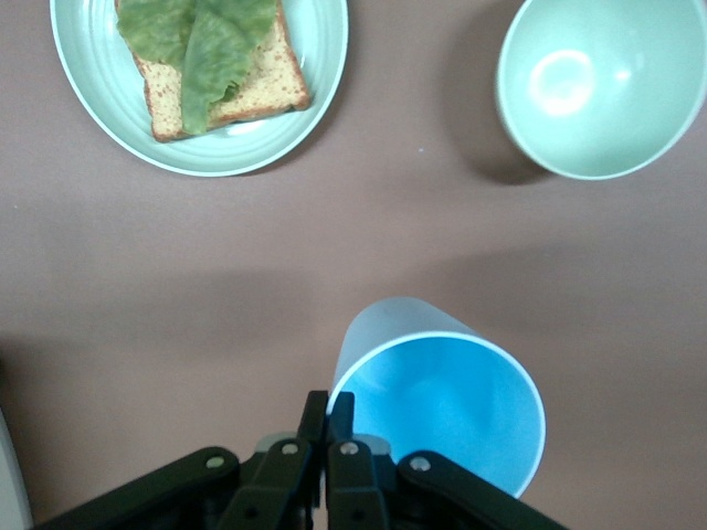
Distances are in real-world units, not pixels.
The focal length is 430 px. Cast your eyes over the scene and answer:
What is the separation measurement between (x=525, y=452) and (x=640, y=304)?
0.931 feet

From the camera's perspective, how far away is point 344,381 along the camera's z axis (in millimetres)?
138

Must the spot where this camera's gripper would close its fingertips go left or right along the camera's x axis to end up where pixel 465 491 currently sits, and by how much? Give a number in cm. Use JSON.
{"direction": "right", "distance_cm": 3.5}

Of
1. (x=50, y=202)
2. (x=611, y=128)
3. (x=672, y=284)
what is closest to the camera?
(x=611, y=128)

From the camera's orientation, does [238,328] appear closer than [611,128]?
No

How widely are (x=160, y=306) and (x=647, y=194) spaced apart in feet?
1.347

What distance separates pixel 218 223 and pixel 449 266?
0.625ft

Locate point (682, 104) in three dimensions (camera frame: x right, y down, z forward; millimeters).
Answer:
(215, -110, 281)

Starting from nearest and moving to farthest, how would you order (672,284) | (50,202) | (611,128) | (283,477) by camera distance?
(283,477) < (611,128) < (50,202) < (672,284)

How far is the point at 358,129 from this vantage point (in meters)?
0.328

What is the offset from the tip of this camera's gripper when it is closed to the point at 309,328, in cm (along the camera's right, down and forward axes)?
(-3.0, -1.2, 20.0)

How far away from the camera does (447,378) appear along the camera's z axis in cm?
22.1

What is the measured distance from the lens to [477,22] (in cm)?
31.2

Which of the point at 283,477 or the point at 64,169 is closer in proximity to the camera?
the point at 283,477

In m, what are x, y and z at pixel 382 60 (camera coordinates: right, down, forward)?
(0.019, -0.156, 0.316)

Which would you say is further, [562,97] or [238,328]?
[238,328]

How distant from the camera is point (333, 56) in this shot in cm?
29.9

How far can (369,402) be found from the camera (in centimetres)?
22.4

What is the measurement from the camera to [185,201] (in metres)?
0.338

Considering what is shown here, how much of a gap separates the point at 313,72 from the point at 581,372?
0.337 m

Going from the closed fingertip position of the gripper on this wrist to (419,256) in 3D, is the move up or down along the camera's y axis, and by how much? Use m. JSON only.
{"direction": "up", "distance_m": 0.073}

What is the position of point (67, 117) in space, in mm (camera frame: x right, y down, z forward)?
(-219, -116, 322)

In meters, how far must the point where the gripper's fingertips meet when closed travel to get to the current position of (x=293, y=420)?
0.236

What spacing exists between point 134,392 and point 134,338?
0.052 meters

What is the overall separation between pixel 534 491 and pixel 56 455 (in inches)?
17.58

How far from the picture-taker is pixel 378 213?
13.50 inches

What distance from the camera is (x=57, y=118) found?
32.2 cm
